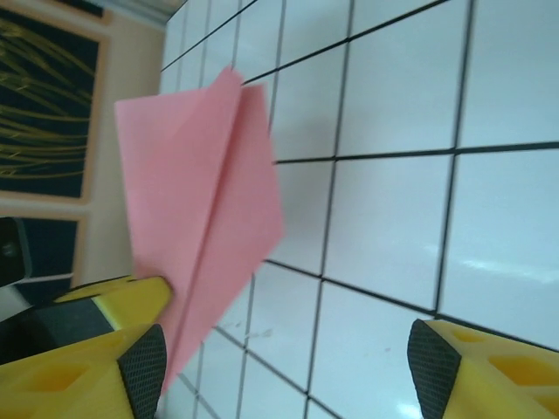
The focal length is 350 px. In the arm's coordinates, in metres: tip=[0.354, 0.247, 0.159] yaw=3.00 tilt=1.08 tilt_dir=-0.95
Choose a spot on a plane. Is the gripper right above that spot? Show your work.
Plane: at (205, 201)
Spot straight below the gripper: (507, 313)
Error right in the image ≈ -0.103 m
Error up in the image ≈ 0.066 m
Image right, in the arm's axes = (cos(yaw), sin(yaw)) = (cos(3.00), sin(3.00)) = (-0.990, 0.141)
Image up, in the arm's axes = (-sin(yaw), cos(yaw)) = (-0.141, -0.990)
Move = error right · image right + error up · image up = -0.103 · (-0.990, 0.141) + 0.066 · (-0.141, -0.990) = (0.093, -0.080) m
Target = tip + move = (0.354, 0.247) + (0.093, -0.080) = (0.447, 0.167) m
Length of the move = √(0.093² + (-0.080)²) = 0.123 m
Lined up (within 0.02 m)? 0.123 ≥ 0.02, so no
